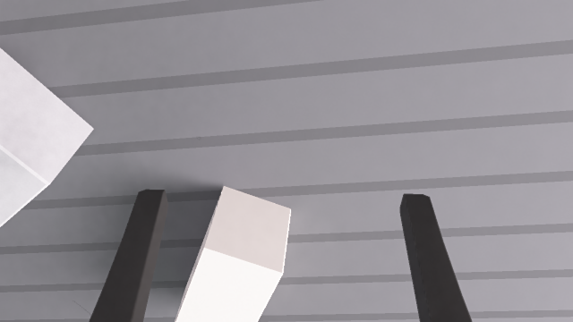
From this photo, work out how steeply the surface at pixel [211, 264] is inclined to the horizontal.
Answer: 0 degrees
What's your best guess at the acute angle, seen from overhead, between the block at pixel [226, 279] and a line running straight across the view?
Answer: 70 degrees
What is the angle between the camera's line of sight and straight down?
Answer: 34 degrees
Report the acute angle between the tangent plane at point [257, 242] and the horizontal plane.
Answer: 90 degrees
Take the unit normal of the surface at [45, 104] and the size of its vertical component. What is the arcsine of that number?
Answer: 0 degrees
